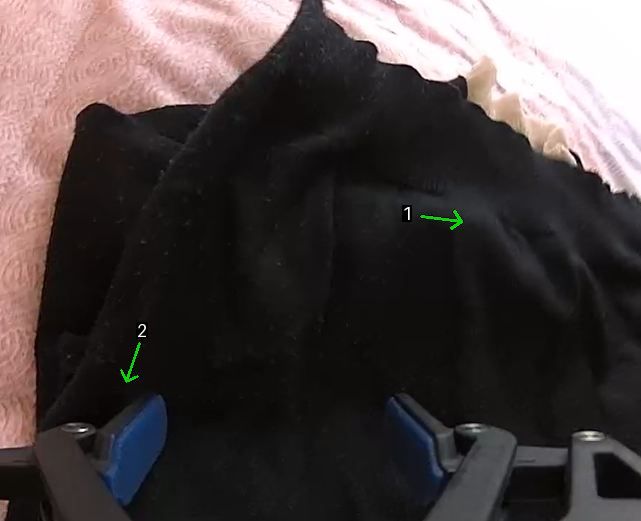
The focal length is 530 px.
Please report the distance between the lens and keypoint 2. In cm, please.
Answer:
around 15.0 cm
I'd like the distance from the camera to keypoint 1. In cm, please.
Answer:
around 23.9 cm
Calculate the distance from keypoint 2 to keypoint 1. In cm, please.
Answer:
around 16.0 cm
